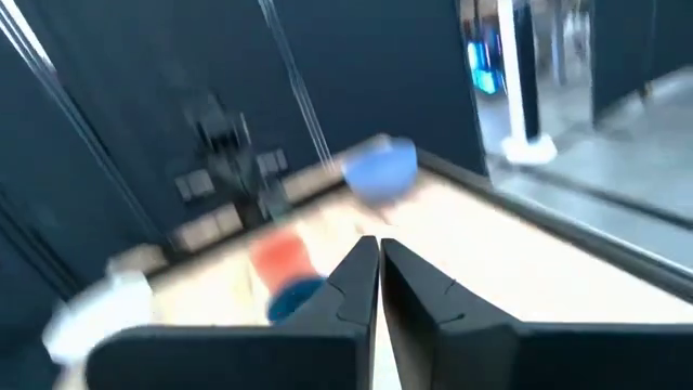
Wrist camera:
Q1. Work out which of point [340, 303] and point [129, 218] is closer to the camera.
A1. Point [340, 303].

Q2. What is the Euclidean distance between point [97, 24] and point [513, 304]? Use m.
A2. 0.74 metres.

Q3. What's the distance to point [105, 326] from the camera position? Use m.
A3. 0.43 metres.

